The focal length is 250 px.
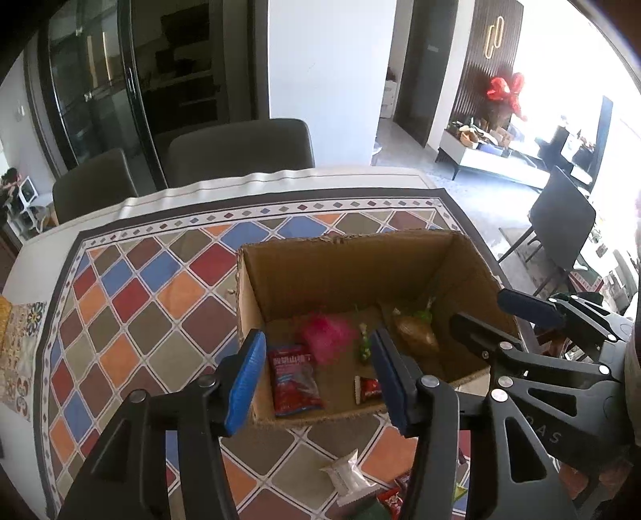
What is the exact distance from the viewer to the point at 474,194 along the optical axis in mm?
1879

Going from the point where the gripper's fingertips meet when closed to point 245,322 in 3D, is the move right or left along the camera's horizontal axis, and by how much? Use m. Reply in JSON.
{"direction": "left", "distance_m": 0.054}

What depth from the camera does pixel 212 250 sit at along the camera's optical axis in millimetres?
394

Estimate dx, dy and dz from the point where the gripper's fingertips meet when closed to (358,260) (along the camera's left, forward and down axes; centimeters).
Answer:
(-4.0, 11.0, -4.6)

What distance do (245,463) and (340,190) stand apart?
1.685 feet

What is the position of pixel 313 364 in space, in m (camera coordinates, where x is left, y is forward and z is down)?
(0.004, 0.275, 0.108)

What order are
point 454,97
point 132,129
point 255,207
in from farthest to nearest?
point 454,97 → point 132,129 → point 255,207

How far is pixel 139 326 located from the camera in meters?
0.300

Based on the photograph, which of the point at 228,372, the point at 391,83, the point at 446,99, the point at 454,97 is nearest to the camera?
the point at 228,372

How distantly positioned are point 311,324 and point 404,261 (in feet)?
0.451

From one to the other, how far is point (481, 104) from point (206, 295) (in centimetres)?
277.7

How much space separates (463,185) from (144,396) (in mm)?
2535

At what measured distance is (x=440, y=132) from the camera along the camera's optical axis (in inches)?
79.43

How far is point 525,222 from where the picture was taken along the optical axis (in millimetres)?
1734

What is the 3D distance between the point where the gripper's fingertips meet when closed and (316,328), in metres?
0.169

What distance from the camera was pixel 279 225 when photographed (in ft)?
1.426

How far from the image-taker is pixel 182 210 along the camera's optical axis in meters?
0.458

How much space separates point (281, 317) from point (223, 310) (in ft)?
0.297

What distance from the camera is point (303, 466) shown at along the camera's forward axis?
0.704ft

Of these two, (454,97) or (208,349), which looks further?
(454,97)

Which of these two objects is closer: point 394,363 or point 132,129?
point 394,363

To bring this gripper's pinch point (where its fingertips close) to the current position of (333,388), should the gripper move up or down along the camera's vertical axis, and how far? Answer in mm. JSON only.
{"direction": "down", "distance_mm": 102}

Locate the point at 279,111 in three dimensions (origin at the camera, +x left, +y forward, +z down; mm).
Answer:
(189, 1034, -807)

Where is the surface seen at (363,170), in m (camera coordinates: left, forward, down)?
(-0.116, 0.573, -0.254)

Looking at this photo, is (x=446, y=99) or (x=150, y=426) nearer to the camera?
(x=150, y=426)

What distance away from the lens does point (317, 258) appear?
226 millimetres

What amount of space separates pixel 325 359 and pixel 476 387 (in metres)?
0.225
